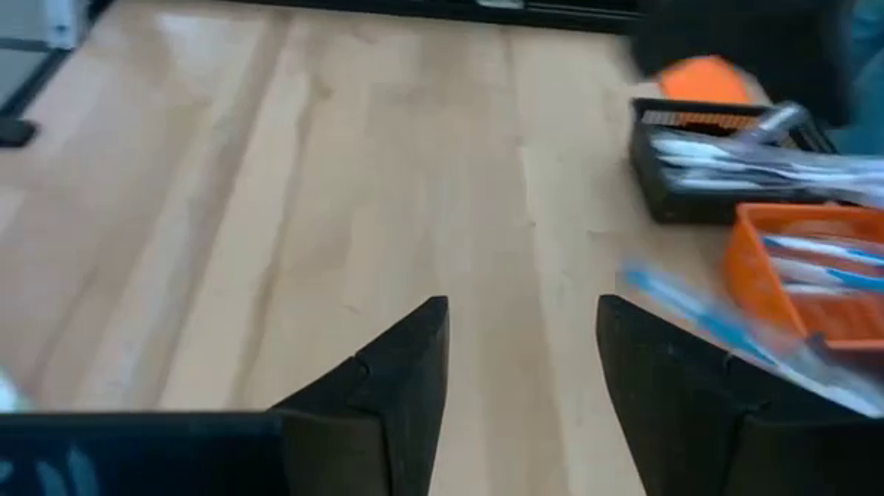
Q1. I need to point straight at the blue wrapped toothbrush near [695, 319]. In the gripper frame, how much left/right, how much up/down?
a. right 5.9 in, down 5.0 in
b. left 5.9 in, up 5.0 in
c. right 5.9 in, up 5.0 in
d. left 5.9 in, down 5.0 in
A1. a.

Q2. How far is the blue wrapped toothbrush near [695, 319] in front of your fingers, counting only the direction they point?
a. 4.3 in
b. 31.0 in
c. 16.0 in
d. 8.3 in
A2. d.

